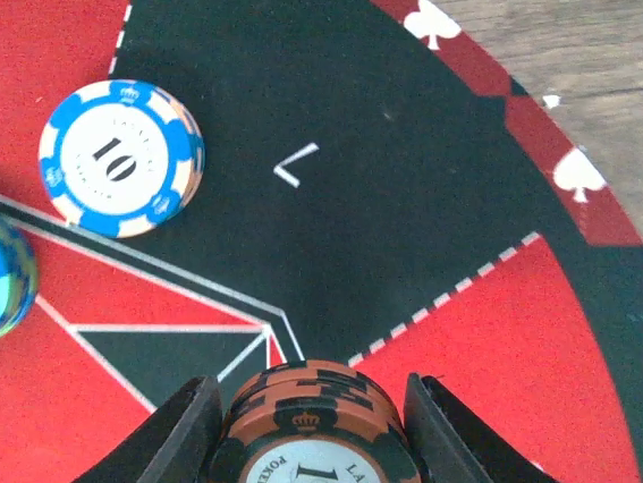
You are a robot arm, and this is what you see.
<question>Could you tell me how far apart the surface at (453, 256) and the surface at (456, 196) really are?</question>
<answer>Around 17 mm.</answer>
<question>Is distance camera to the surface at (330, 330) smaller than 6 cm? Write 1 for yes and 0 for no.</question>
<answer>0</answer>
